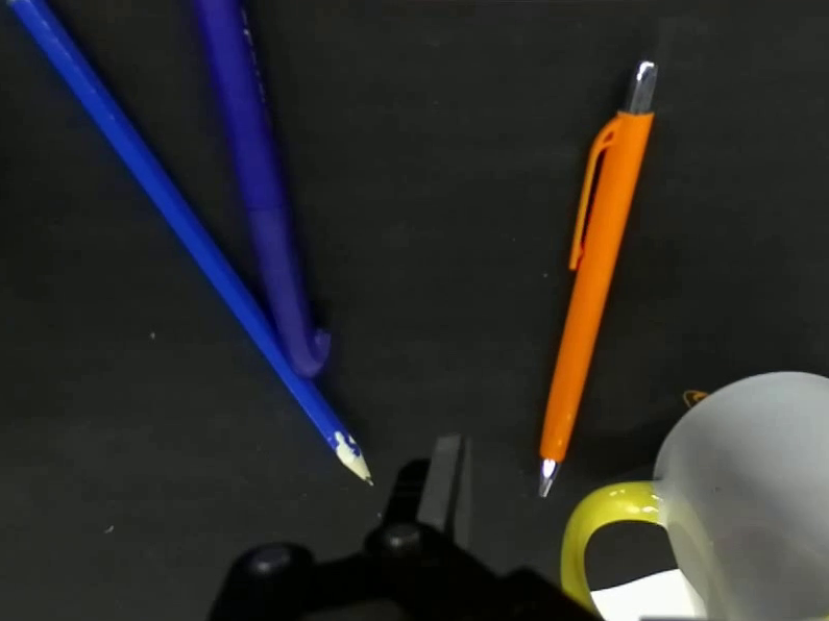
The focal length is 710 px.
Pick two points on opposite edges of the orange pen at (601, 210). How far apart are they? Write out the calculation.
True span ≈ 12.4 cm
Edges: (540, 454), (639, 64)
Span in the image = √((639 − 540)² + (454 − 64)²) = 402 px
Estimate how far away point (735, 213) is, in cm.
21.2
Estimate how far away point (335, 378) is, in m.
0.229
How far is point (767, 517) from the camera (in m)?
0.203
